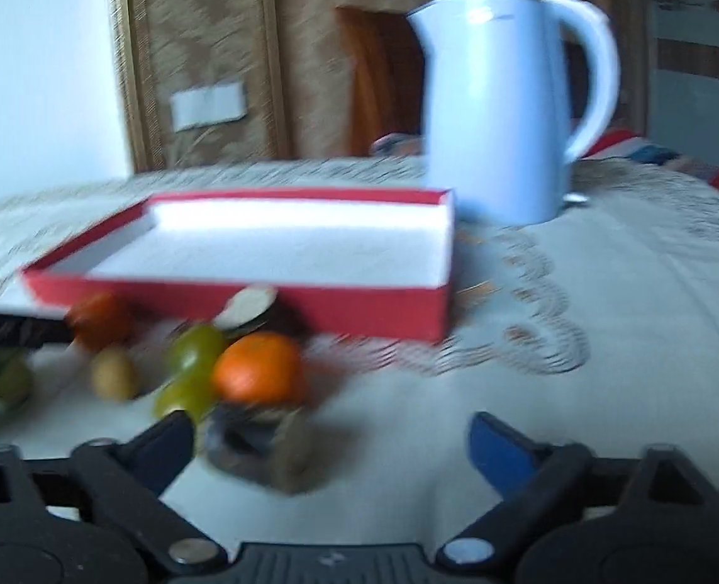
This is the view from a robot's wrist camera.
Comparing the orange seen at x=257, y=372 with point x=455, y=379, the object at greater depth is point x=455, y=379.
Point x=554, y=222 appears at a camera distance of 432 millimeters.
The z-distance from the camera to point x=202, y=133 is 1067 millimeters.
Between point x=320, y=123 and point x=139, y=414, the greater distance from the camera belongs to point x=320, y=123.
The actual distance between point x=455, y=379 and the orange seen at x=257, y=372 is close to 97 millimeters.
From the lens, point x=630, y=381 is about 215 millimeters away.
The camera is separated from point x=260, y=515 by 159 millimeters.
